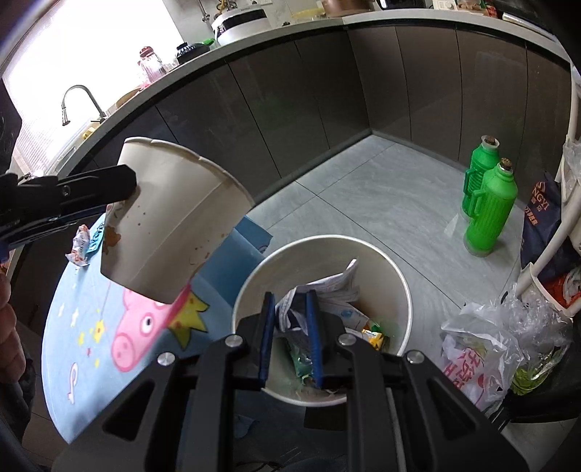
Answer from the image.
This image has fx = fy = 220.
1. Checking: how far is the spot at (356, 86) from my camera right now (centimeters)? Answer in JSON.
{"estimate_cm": 101.2}
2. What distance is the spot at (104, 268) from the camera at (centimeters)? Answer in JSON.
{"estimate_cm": 8.7}
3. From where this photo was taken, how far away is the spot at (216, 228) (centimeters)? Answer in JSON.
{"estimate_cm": 12.4}
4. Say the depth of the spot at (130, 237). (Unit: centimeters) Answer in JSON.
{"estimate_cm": 9.1}
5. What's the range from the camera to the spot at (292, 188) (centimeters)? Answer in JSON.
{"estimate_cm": 115.3}
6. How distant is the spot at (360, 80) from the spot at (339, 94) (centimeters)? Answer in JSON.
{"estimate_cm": 19.1}
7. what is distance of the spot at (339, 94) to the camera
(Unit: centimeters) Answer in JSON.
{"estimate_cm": 100.0}
